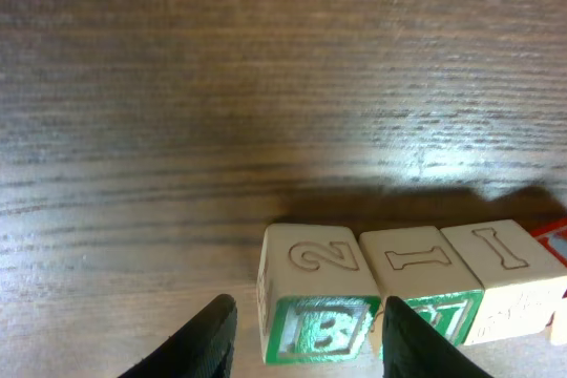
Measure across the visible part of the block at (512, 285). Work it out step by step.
True size ≈ 3.9 cm
Edge pixels: (499, 220), (523, 334)
Size in pixels = √((523 - 499)² + (334 - 220)²) = 116 px
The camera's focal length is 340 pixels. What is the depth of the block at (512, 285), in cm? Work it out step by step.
Depth = focal length · true size / size in pixels = 340 · 3.9 / 116 = 11.4 cm
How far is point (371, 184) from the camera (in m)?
0.110
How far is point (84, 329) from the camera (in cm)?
12.1
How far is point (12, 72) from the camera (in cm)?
7.6
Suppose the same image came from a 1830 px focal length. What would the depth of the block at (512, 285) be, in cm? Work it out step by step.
Depth = focal length · true size / size in pixels = 1830 · 3.9 / 116 = 61.5 cm
